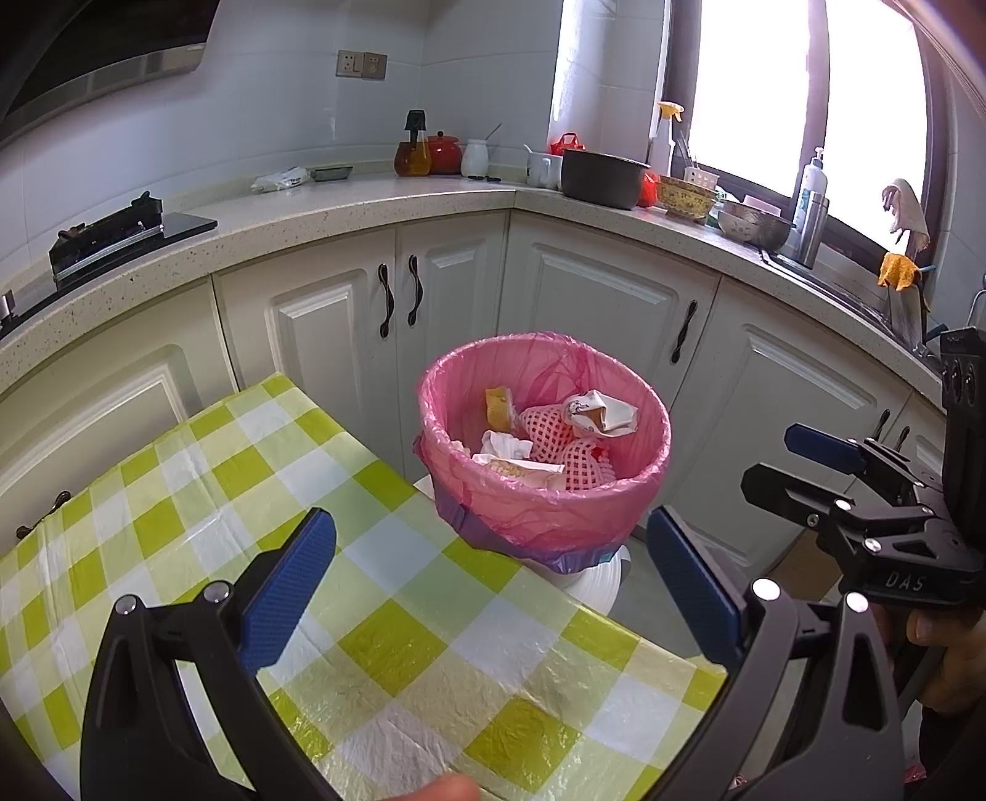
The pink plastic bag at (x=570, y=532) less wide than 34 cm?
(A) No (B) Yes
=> (B)
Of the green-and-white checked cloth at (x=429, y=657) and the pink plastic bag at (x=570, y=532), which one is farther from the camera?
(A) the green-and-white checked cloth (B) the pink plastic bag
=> (B)
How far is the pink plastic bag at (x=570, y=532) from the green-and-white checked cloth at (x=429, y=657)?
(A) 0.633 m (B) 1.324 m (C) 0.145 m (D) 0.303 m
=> (C)
